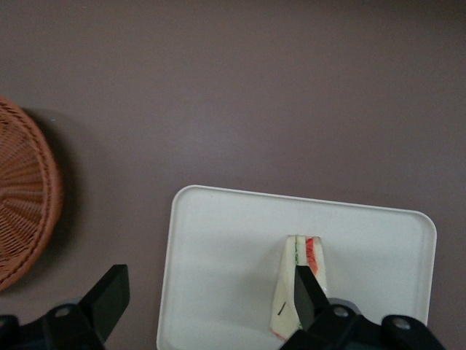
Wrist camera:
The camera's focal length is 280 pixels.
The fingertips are 254 millimetres off the table.
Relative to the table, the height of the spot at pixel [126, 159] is 0 millimetres.
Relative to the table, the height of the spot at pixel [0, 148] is 17 millimetres.
